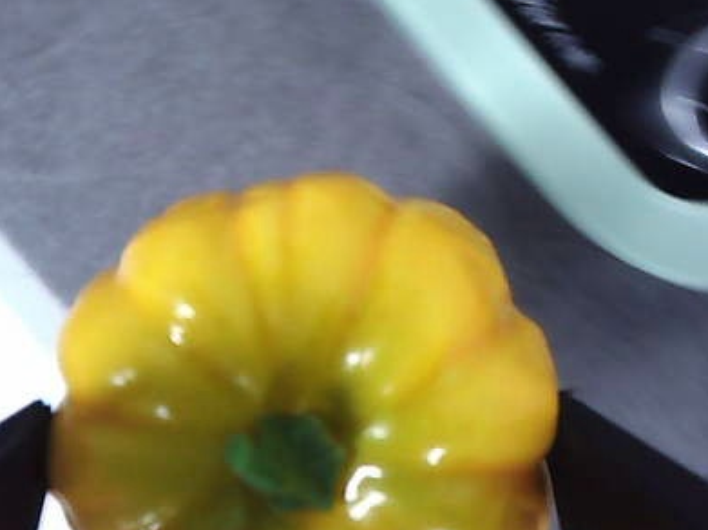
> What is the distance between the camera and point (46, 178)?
Point (46, 178) has a depth from the camera of 275 mm.
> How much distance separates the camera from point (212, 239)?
The scene depth at point (212, 239) is 106 mm.
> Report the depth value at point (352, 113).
From the look of it, point (352, 113) is 263 mm from the camera.
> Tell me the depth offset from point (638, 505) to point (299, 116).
With point (638, 505) set to zero depth, point (299, 116) sits at 169 mm.
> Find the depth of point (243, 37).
In this image, the depth of point (243, 37) is roughly 263 mm.
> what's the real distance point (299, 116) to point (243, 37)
A straight line from point (299, 116) to point (243, 37) would be 32 mm long.
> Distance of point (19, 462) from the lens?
The camera is separated from point (19, 462) by 105 mm.
